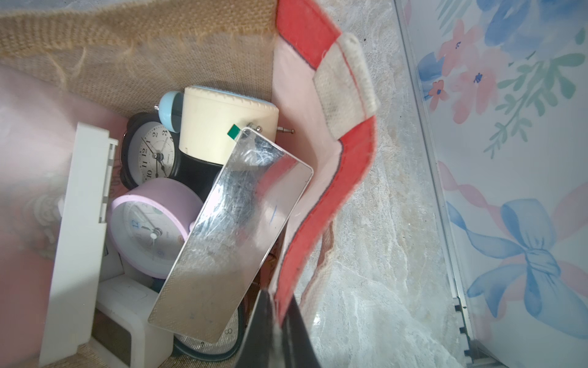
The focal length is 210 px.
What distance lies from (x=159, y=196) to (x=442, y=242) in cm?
40.6

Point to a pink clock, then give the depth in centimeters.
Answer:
[149, 229], 19.6 centimeters

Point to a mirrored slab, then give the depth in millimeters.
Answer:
[232,236], 169 millimeters

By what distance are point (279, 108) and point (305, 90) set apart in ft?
0.179

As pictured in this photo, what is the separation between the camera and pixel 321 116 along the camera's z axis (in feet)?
0.445

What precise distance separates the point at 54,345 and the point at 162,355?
74 mm

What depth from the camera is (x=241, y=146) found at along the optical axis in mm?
152

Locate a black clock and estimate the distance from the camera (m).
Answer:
[149,153], 0.233 m

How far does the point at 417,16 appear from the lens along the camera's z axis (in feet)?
1.263

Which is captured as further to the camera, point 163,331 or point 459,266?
point 459,266

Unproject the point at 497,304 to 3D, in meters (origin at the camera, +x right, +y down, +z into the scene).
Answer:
(0.319, 0.167, 0.307)

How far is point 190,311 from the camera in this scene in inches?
6.93

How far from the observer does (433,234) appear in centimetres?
33.3

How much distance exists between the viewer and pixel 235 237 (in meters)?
0.169

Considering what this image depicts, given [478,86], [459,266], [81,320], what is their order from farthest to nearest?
[459,266] → [478,86] → [81,320]

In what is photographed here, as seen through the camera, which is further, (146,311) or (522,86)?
(522,86)

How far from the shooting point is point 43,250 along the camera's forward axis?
0.165 metres

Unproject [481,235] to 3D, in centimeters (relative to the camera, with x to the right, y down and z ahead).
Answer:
(30.8, 7.5, 32.0)

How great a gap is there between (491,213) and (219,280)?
1.262 ft

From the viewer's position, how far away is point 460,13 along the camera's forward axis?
1.013ft
